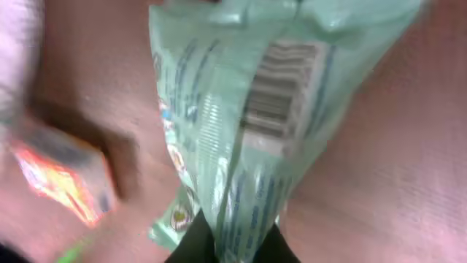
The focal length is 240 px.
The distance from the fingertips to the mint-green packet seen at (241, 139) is 1.7 in.
